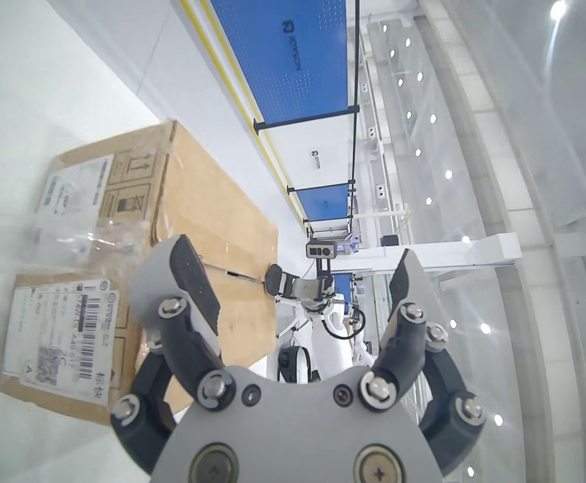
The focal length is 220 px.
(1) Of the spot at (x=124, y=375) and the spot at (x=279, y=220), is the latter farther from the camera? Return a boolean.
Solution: True
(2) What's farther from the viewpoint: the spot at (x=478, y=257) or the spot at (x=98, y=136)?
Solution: The spot at (x=478, y=257).
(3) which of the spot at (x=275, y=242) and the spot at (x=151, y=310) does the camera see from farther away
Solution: The spot at (x=275, y=242).
